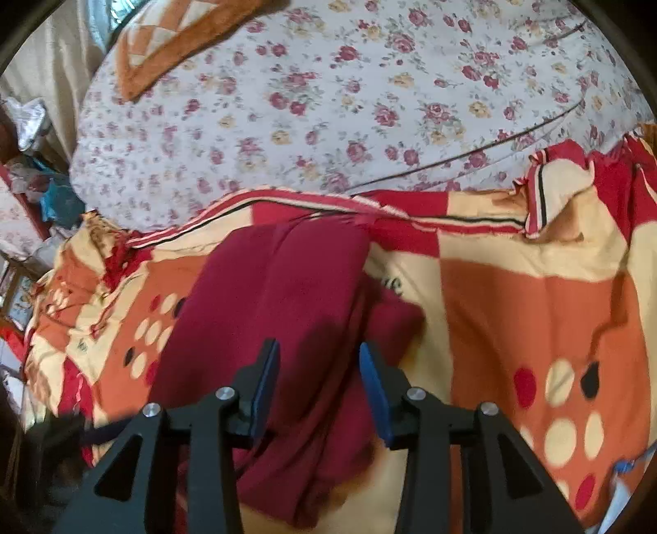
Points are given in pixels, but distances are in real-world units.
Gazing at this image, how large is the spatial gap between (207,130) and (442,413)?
0.435 meters

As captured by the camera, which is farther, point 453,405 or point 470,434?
point 453,405

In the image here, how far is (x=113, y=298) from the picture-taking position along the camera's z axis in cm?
43.9

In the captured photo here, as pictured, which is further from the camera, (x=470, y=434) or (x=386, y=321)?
(x=386, y=321)

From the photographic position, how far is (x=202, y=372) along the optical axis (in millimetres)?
176

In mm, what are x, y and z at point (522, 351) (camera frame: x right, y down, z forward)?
(170, 59, 151)

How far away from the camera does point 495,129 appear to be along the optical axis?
0.657ft

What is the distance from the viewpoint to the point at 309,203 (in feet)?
1.000

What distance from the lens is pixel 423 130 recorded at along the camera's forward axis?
238 millimetres

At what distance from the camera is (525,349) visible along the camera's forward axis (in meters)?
0.152

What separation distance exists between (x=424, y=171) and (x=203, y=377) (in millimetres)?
314

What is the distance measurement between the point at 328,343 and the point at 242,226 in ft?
0.882

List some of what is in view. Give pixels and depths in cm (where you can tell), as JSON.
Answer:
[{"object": "quilt", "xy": [349, 107], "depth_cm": 25.4}, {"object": "maroon garment", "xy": [279, 312]}, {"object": "bed", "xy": [534, 287], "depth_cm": 18.0}, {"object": "blanket", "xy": [513, 312], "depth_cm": 17.4}]

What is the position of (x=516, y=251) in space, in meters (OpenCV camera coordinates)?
(0.216, -0.032, 0.210)

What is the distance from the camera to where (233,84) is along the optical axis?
27.0cm

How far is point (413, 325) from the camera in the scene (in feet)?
0.623

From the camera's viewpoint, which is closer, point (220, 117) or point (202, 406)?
point (202, 406)

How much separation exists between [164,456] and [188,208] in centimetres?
44.5
